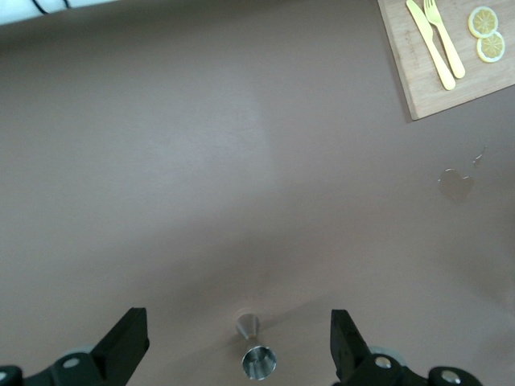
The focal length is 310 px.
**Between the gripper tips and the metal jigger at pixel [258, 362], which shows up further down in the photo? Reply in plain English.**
The metal jigger at pixel [258, 362] is further down in the photo.

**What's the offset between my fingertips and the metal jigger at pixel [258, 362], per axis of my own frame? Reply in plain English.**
1 cm to the right, 20 cm down and 26 cm forward in the gripper frame.

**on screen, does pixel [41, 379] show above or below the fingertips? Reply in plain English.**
In the image, pixel [41, 379] is below the fingertips.

